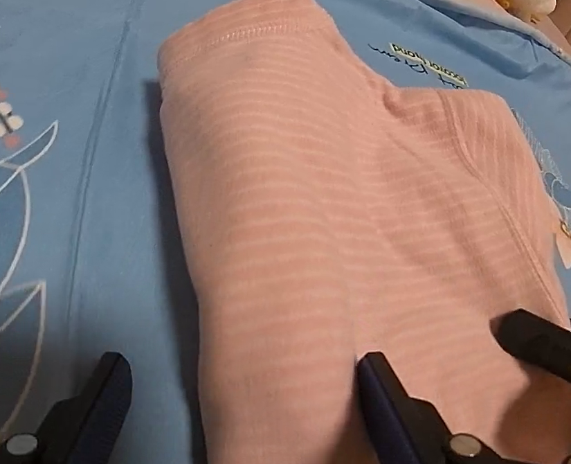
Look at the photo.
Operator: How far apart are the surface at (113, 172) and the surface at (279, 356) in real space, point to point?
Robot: 0.104 metres
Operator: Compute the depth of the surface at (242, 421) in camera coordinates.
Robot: 0.102 metres
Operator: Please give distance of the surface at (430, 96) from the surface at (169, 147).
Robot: 0.138 metres
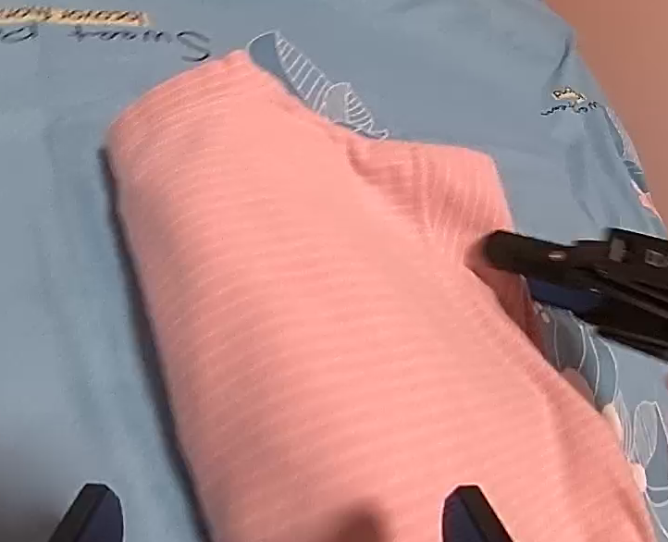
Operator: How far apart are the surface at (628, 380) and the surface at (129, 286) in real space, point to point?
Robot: 0.355 metres
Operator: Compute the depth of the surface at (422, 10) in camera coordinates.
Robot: 0.529 metres
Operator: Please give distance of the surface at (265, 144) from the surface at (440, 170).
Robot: 0.091 metres
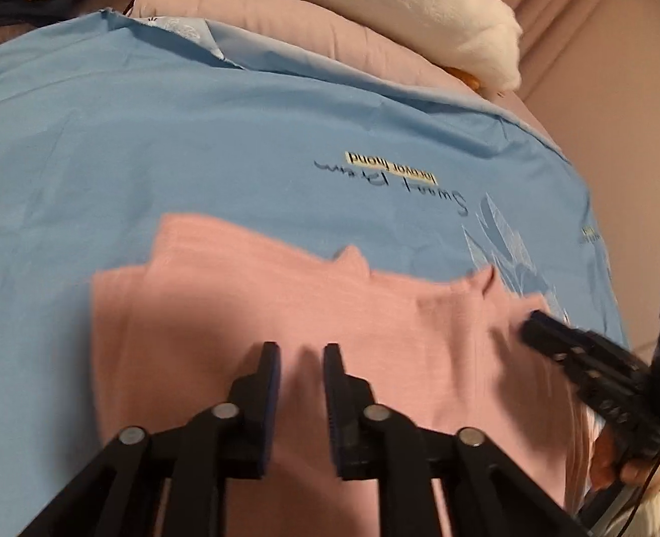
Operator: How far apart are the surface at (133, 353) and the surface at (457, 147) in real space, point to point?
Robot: 0.401 metres
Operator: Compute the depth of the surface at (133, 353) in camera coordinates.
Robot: 0.098 metres
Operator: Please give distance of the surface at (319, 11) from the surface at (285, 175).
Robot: 0.248 metres
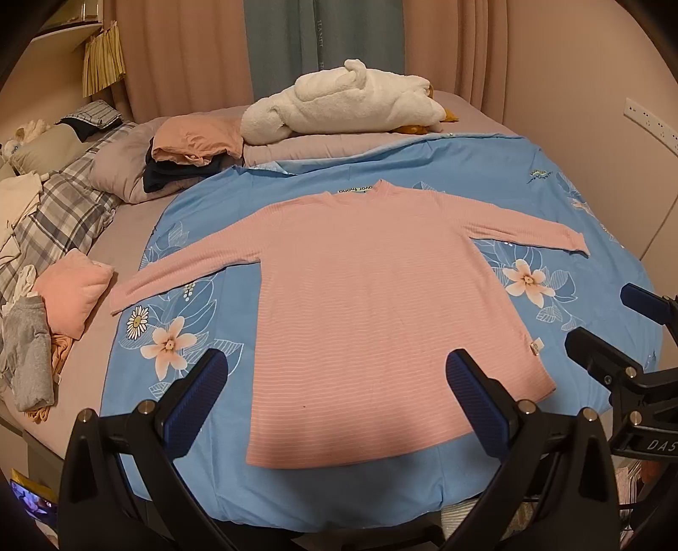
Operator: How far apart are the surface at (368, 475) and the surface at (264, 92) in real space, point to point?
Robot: 1.571 metres
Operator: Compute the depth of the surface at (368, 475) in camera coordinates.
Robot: 0.209 metres
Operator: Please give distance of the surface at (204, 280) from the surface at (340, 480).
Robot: 0.378 metres
